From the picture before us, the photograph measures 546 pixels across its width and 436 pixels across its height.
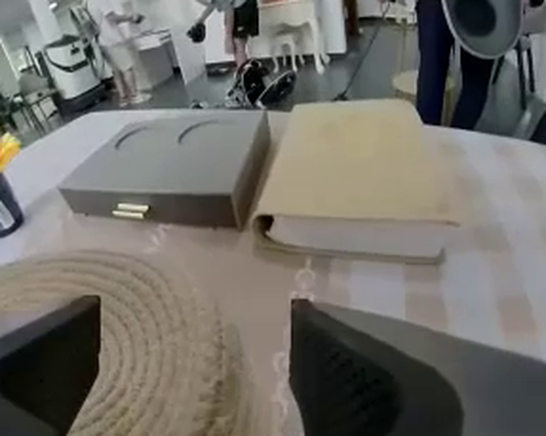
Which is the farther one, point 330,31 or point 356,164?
point 330,31

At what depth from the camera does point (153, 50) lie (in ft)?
10.396

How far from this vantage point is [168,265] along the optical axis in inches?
10.18

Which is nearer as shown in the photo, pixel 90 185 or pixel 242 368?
pixel 242 368

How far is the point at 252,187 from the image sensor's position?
0.308m

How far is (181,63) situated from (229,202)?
3548mm

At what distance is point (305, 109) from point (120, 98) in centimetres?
364.2

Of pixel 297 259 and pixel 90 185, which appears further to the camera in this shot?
pixel 90 185

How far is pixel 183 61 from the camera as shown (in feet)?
10.133

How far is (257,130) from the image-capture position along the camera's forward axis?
338 mm

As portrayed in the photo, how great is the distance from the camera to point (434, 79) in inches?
45.62

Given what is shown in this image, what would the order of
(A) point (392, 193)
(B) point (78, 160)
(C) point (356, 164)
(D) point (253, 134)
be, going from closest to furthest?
(A) point (392, 193)
(C) point (356, 164)
(D) point (253, 134)
(B) point (78, 160)

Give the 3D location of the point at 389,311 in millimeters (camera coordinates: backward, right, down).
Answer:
(-213, 85, 68)

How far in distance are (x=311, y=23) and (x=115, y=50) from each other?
7.330 feet

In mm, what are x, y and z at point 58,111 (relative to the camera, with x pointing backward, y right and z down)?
(-3285, -3177, -1523)

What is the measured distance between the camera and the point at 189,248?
0.274 m

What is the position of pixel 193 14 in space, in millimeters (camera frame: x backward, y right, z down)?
(-2829, -868, -2460)

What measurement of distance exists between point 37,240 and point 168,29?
3471 millimetres

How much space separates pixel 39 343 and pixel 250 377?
0.157m

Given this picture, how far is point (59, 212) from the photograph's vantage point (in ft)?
1.097

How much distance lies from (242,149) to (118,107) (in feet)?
11.475

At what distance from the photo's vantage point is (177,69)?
12.088 ft

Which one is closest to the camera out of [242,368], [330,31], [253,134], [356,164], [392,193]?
[242,368]
